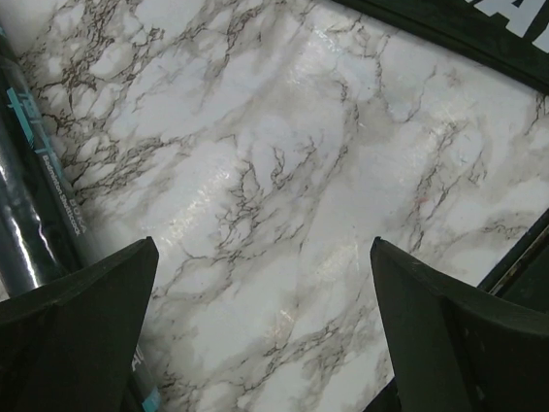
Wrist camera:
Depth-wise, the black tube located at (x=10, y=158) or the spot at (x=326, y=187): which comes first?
It's the black tube located at (x=10, y=158).
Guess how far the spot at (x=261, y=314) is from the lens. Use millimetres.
Somewhere near 336 millimetres.
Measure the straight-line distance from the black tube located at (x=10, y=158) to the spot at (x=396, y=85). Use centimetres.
roughly 30.1 centimetres
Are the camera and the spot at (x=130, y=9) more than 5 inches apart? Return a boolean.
True
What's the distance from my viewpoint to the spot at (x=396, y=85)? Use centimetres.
31.9 centimetres or so.
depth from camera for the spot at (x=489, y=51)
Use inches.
About 12.4 inches.
